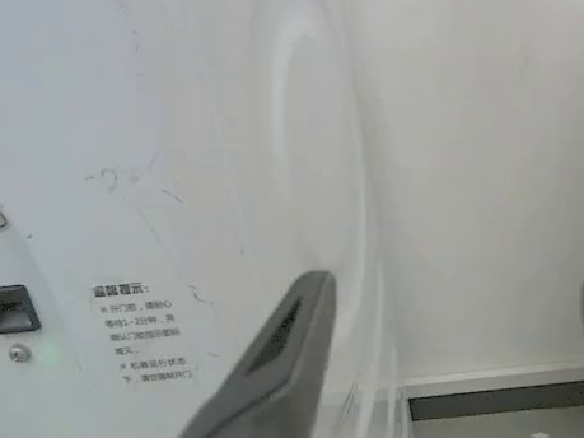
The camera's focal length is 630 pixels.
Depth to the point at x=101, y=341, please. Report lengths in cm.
28.2
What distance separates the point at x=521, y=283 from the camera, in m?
0.768
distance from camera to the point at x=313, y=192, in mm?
454
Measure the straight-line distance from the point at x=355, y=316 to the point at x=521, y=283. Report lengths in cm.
32.5
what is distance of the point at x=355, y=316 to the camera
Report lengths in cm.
54.8
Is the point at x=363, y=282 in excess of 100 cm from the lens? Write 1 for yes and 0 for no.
0
